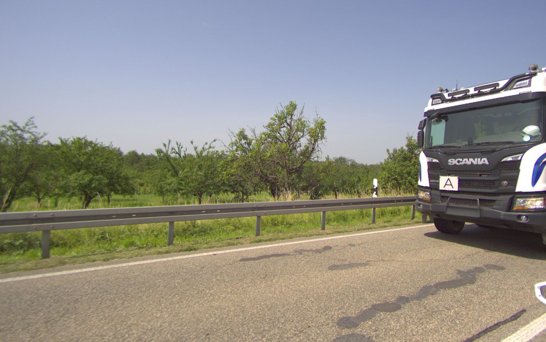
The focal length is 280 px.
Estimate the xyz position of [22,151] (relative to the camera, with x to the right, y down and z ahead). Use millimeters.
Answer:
(-15597, -1177, 17709)

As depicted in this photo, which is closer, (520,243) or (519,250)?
(519,250)

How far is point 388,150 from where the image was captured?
1959cm

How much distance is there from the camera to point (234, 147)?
13.0 m

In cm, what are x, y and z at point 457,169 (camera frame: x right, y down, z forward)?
(446, -4, 684)

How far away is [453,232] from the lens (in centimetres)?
714

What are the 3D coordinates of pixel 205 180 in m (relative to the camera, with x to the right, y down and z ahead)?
(-5.79, 0.73, 24.17)

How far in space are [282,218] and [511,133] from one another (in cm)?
667

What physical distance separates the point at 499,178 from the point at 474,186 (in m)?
0.52

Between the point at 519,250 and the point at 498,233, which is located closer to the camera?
the point at 519,250

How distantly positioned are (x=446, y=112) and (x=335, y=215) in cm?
456

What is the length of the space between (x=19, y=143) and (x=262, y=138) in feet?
51.1

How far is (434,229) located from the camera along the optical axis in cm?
743

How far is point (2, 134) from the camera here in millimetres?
15196

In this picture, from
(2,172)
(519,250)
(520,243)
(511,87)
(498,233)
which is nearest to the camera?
(519,250)

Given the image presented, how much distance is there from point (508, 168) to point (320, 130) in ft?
24.9

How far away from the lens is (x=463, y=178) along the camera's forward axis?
6.81 m

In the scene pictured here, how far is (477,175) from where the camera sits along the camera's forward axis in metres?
6.62

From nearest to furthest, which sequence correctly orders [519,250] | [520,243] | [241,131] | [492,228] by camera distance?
[519,250] → [520,243] → [492,228] → [241,131]

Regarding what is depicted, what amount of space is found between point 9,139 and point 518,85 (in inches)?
864

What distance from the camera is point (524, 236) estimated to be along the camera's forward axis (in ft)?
22.3

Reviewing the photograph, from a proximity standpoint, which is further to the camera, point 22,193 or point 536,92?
point 22,193

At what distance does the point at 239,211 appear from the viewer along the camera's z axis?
6414mm
